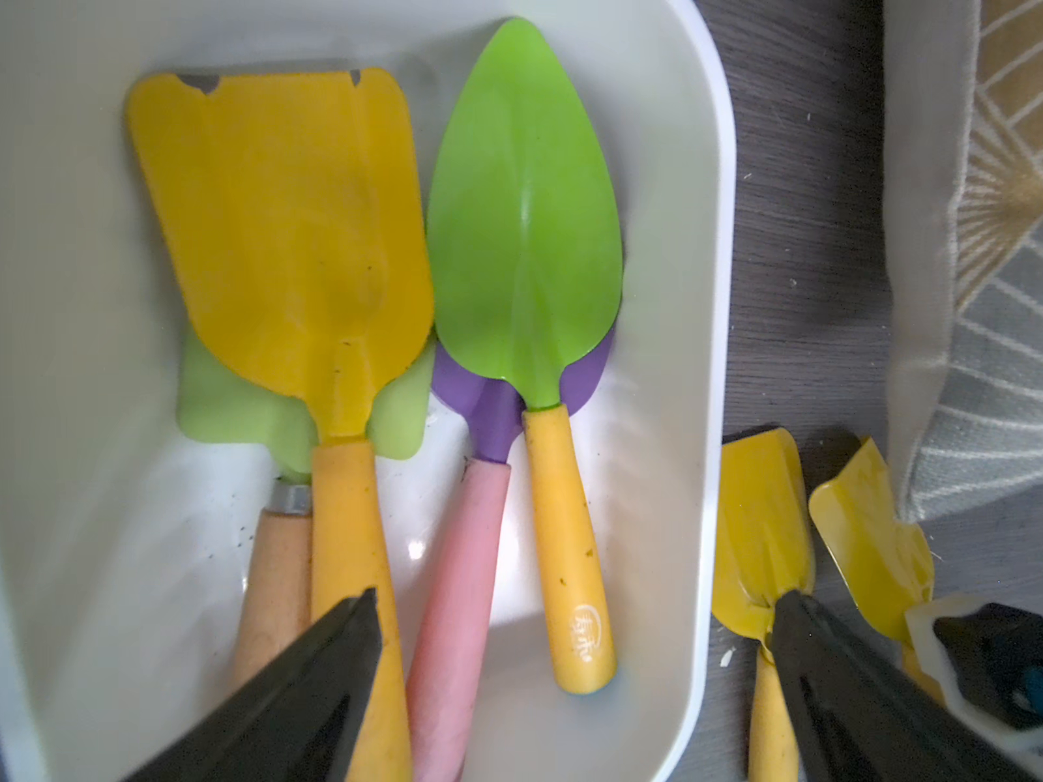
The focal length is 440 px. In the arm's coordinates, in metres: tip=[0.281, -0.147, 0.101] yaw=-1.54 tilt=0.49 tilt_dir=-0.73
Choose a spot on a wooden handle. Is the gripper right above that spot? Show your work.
Wooden handle: at (269, 575)
Spot straight below the gripper: (504, 510)
Gap right in the image ~ -0.072 m
Gap up in the image ~ -0.009 m
Image right, in the arm's axes = (cos(yaw), sin(yaw)) = (cos(-1.54), sin(-1.54)) = (0.031, -1.000)
Image up, in the arm's axes = (-sin(yaw), cos(yaw)) = (1.000, 0.031)
Move = gap right * image right + gap up * image up = -0.072 * (0.031, -1.000) + (-0.009) * (1.000, 0.031) = (-0.011, 0.072) m
New position = tip + move = (0.281, -0.147) + (-0.011, 0.072) = (0.270, -0.075) m
Length of the move = sqrt((-0.011)**2 + 0.072**2) = 0.073 m
Lined up (within 0.02 m)? 0.073 >= 0.02, so no
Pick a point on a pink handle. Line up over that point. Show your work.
Pink handle: at (467, 575)
Spot straight below the gripper: (504, 510)
Gap right in the image ~ -0.014 m
Gap up in the image ~ -0.019 m
Image right, in the arm's axes = (cos(yaw), sin(yaw)) = (cos(-1.54), sin(-1.54)) = (0.031, -1.000)
Image up, in the arm's axes = (-sin(yaw), cos(yaw)) = (1.000, 0.031)
Move = gap right * image right + gap up * image up = -0.014 * (0.031, -1.000) + (-0.019) * (1.000, 0.031) = (-0.019, 0.013) m
New position = tip + move = (0.281, -0.147) + (-0.019, 0.013) = (0.262, -0.134) m
Length of the move = sqrt((-0.019)**2 + 0.013**2) = 0.023 m
Lined up before the move (within 0.02 m)? 0.023 >= 0.02, so no
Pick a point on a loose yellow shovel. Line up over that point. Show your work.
Loose yellow shovel: at (761, 527)
Spot straight below the gripper: (504, 510)
Gap right in the image ~ 0.122 m
Gap up in the image ~ -0.029 m
Image right, in the arm's axes = (cos(yaw), sin(yaw)) = (cos(-1.54), sin(-1.54)) = (0.031, -1.000)
Image up, in the arm's axes = (-sin(yaw), cos(yaw)) = (1.000, 0.031)
Move = gap right * image right + gap up * image up = 0.122 * (0.031, -1.000) + (-0.029) * (1.000, 0.031) = (-0.025, -0.123) m
New position = tip + move = (0.281, -0.147) + (-0.025, -0.123) = (0.256, -0.270) m
Length of the move = sqrt((-0.025)**2 + (-0.123)**2) = 0.126 m
Lined up before the move (within 0.02 m)? 0.126 >= 0.02, so no
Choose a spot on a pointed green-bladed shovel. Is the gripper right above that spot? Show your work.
Pointed green-bladed shovel: at (527, 223)
Spot straight below the gripper: (504, 510)
Gap right in the image ~ 0.008 m
Gap up in the image ~ 0.090 m
Image right, in the arm's axes = (cos(yaw), sin(yaw)) = (cos(-1.54), sin(-1.54)) = (0.031, -1.000)
Image up, in the arm's axes = (-sin(yaw), cos(yaw)) = (1.000, 0.031)
Move = gap right * image right + gap up * image up = 0.008 * (0.031, -1.000) + 0.090 * (1.000, 0.031) = (0.090, -0.005) m
New position = tip + move = (0.281, -0.147) + (0.090, -0.005) = (0.371, -0.152) m
Length of the move = sqrt(0.090**2 + (-0.005)**2) = 0.090 m
Lined up (within 0.02 m)? 0.090 >= 0.02, so no
